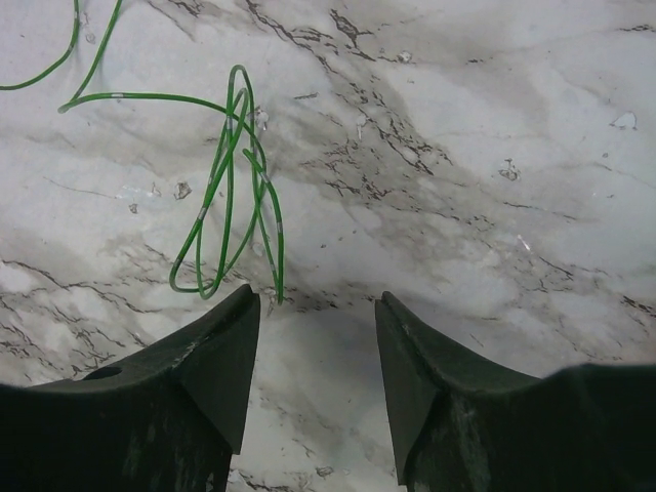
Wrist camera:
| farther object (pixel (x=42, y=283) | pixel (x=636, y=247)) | pixel (x=42, y=283) |
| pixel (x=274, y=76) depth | 6.2 inches |
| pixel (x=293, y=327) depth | 6.7 inches |
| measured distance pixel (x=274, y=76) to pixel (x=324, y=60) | 0.8 inches |
